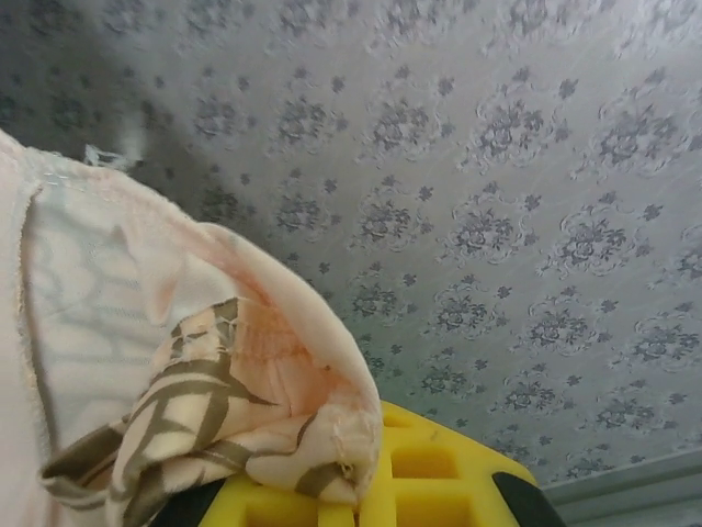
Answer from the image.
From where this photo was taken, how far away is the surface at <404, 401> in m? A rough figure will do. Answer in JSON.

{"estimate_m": 0.48}

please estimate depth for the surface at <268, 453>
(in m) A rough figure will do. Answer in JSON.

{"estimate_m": 0.07}

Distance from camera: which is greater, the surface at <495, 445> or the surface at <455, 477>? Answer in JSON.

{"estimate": "surface at <495, 445>"}

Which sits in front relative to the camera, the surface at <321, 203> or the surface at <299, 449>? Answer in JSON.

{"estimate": "surface at <299, 449>"}

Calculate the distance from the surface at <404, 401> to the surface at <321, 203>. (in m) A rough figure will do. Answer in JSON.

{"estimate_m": 0.24}

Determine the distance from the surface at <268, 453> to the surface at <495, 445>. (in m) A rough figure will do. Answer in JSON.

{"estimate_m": 0.47}

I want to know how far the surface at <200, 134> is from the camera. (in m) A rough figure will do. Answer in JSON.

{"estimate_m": 0.40}

